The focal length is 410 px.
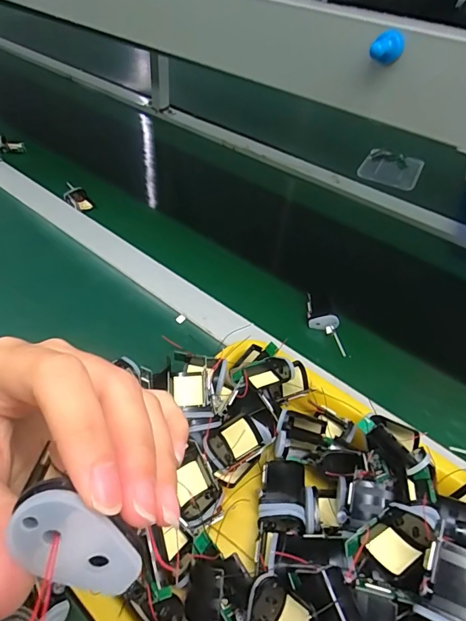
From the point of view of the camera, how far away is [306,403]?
0.39 metres

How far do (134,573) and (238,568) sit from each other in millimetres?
177

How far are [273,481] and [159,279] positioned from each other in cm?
29.8

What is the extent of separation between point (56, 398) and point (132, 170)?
1.36 metres

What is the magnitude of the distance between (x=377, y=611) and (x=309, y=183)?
2.461ft

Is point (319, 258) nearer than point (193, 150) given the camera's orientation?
Yes

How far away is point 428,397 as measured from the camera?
17.77 inches

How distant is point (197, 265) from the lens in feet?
2.03

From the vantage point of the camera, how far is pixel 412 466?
12.14 inches

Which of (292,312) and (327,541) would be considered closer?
(327,541)

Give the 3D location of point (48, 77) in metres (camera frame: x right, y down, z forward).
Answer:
(-0.560, -0.705, 1.255)

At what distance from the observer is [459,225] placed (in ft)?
2.33

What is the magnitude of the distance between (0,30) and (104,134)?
673 millimetres

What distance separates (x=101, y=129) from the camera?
129.2cm

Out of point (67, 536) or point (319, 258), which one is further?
point (319, 258)

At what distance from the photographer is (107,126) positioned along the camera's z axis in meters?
1.26

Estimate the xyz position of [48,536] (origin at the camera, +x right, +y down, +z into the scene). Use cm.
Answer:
(-4.6, 5.6, 10.3)

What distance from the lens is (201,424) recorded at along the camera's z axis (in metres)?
0.34

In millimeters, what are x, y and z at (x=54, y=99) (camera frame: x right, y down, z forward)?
(-566, -669, 1313)

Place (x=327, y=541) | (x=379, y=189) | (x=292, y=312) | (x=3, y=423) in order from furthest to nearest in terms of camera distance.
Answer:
(x=379, y=189) → (x=292, y=312) → (x=327, y=541) → (x=3, y=423)

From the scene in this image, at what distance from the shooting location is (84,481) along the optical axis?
102 millimetres

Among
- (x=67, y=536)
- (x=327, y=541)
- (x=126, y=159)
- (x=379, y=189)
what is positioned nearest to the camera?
(x=67, y=536)

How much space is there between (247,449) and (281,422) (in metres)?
0.04
